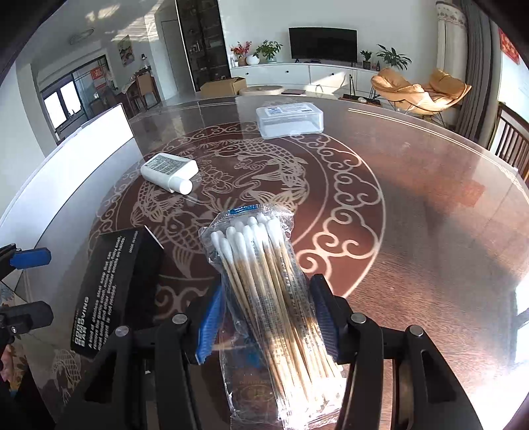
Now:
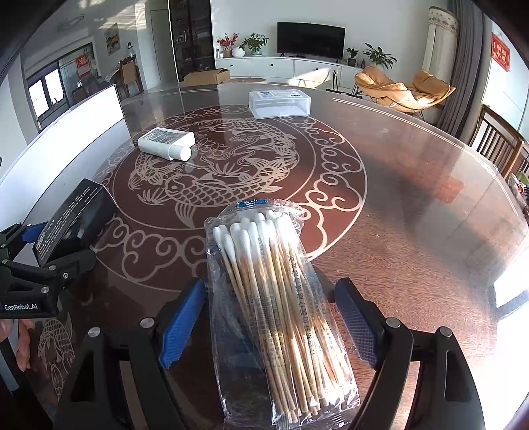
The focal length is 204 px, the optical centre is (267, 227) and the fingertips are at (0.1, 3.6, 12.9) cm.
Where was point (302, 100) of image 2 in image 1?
[314, 115]
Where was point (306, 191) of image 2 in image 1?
[314, 234]
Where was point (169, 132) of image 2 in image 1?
[171, 160]
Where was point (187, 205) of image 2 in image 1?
[185, 251]
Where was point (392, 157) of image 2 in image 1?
[412, 177]
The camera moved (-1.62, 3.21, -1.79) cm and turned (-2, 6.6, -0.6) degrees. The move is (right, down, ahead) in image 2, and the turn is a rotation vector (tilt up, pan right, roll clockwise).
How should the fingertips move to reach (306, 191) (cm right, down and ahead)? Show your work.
In image 1: (314, 234)
Lens distortion: small
Without the rotation = (314, 234) rotated by (2, -6.6, 0.6) degrees = (290, 227)
Disparity in y = 227 - 191 = 36 px
Pixels from centre = 227 - 227 = 0 px
Depth = (focal length × move down - pixels from centre × move ahead) / disparity = (204 × 3.21 - 0 × (-1.79)) / 36 = (654.84 - 0) / 36 = 654.84 / 36 = 18.2 cm
Right of the camera = (x - centre x) × depth / focal length = (306 - 267) × 18.2 / 204 = 3.5 cm
Down from the camera = (y - centre y) × depth / focal length = (191 - 227) × 18.2 / 204 = -3.2 cm
Offset = (right, down, depth) - fingertips = (3.5, -3.2, 18.2) - (0.1, 3.6, 12.9) = (3.4, -6.8, 5.3) cm
Between the fingers? no
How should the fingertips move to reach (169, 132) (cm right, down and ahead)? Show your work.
In image 1: (171, 160)
Lens distortion: too large to triangulate
Estimated depth ≈ 23.2 cm
Right of the camera ≈ -13.4 cm
Down from the camera ≈ -12.8 cm
Offset = (right, down, depth) - fingertips = (-13.4, -12.8, 23.2) - (0.1, 3.6, 12.9) = (-13.5, -16.4, 10.3) cm
Between the fingers? no
